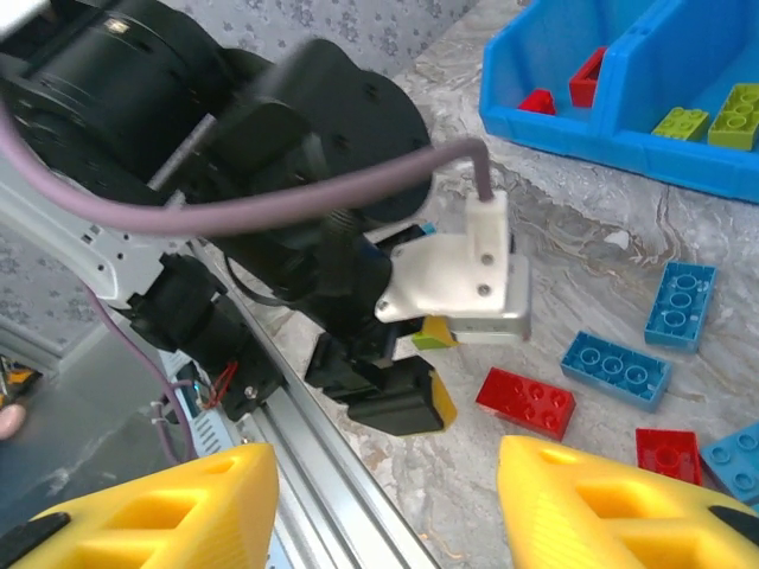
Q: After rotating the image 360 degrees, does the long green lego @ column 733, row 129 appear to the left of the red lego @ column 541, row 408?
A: No.
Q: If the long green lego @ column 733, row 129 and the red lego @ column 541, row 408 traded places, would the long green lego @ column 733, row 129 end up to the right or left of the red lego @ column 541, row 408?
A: Left.
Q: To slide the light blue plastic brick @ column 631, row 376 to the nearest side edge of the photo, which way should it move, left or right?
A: Right.
